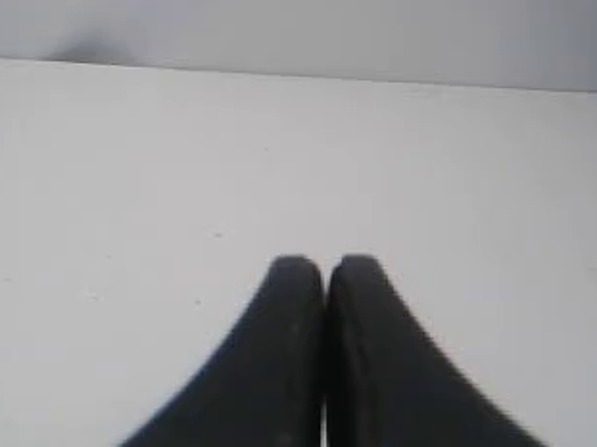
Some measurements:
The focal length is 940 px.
deeper object, the point at (217, 307) vs the point at (534, 2)	the point at (534, 2)
the point at (235, 85) depth value	70.9 centimetres
distance camera to the point at (162, 35)	71.2 centimetres
distance camera to the point at (503, 58)	70.9 centimetres
line length the point at (369, 211) to the point at (162, 35)	25.0 centimetres
estimated 3D distance, the point at (356, 240) to the point at (217, 307)	9.8 centimetres
real distance the point at (235, 85) to the point at (534, 2)	23.1 centimetres
camera depth of the point at (356, 240)	53.5 centimetres
